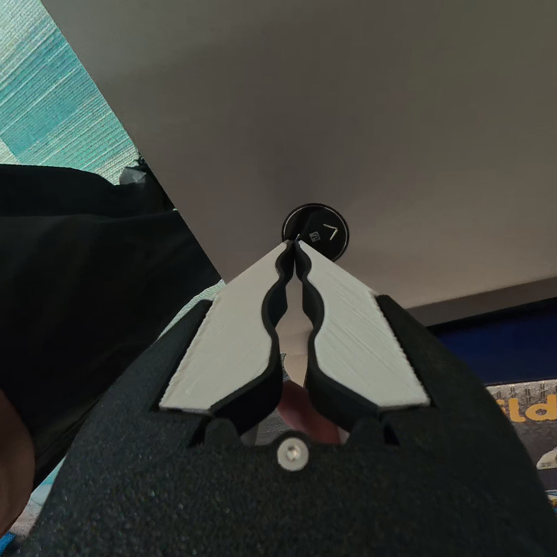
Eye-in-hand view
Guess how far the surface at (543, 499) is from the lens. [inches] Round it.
Looks like 2 in.
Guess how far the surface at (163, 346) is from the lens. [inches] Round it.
Looks like 3 in.
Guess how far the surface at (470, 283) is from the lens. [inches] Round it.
Looks like 6 in.
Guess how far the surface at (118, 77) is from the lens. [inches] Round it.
Looks like 5 in.
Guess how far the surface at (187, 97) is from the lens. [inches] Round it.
Looks like 5 in.
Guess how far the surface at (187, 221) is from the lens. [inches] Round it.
Looks like 6 in.
